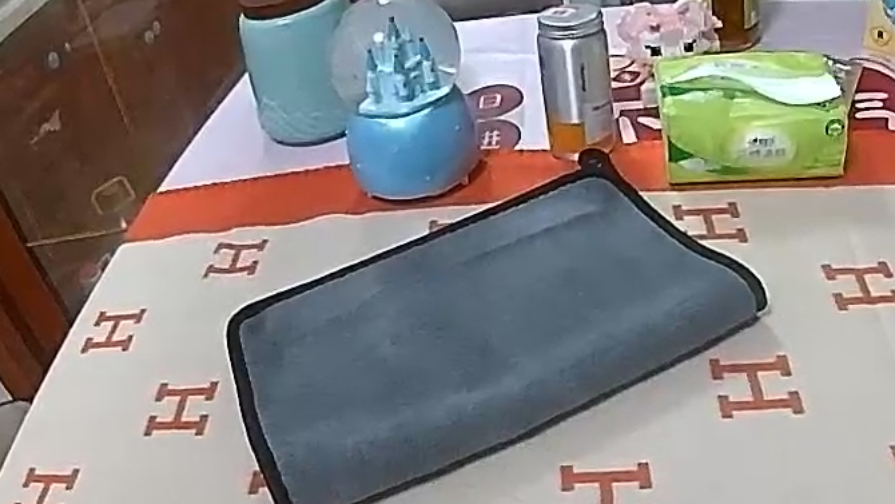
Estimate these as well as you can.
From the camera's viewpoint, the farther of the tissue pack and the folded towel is the tissue pack.
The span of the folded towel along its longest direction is 29.5 centimeters.
